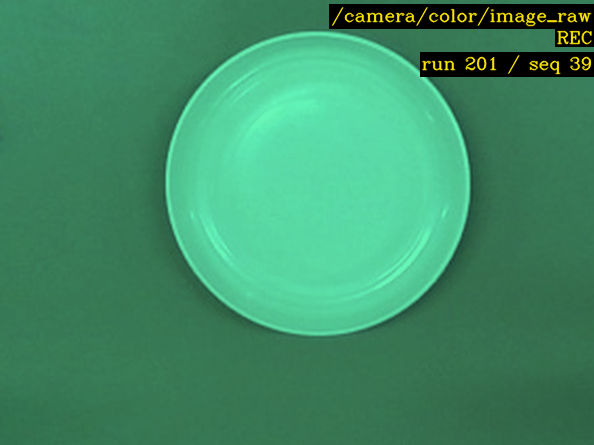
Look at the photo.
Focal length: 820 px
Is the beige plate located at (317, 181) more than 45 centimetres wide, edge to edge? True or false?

false

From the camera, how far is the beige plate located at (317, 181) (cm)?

54.9 centimetres

